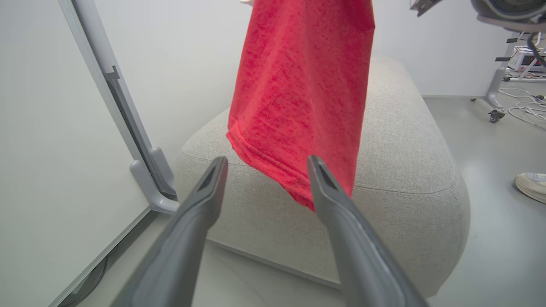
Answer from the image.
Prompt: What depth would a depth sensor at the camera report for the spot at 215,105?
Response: 94.9cm

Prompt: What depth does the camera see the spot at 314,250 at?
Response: 36.1cm

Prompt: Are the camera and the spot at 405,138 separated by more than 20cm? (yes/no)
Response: yes

